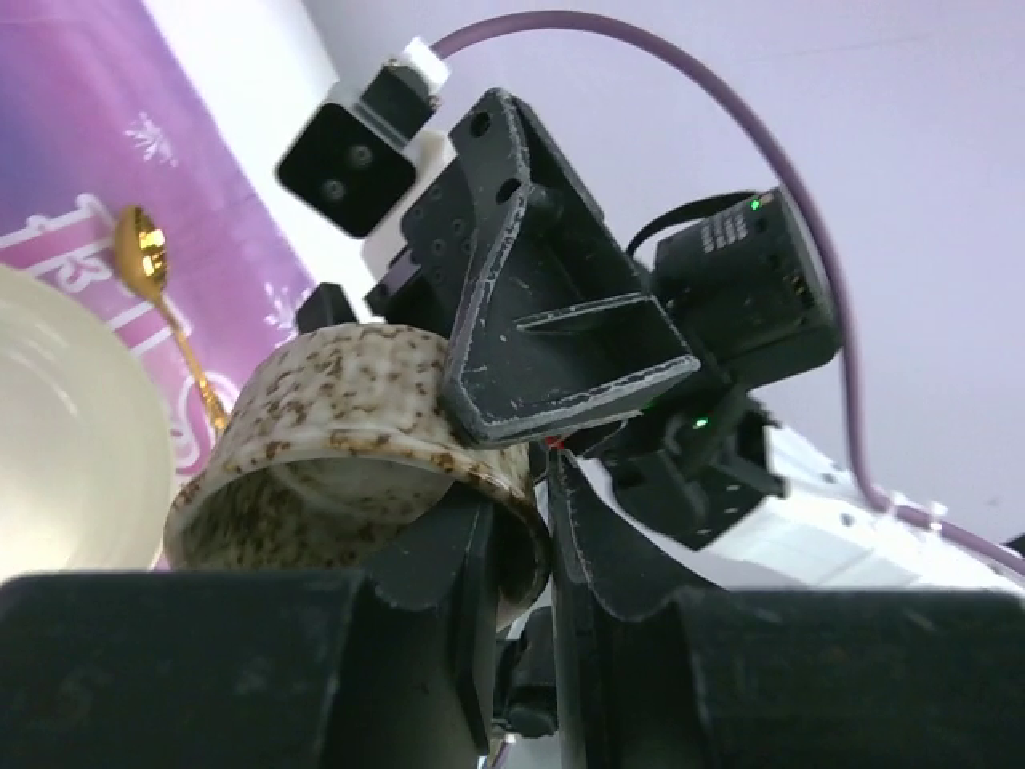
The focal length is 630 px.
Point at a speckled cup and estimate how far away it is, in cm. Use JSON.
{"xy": [340, 447], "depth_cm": 10.2}
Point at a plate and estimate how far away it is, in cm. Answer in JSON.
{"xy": [87, 457], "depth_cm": 32.1}
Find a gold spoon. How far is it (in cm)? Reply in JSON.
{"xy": [140, 247], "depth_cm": 35.9}
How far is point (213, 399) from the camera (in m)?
0.40
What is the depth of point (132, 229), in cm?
35.5
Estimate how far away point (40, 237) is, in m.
0.33
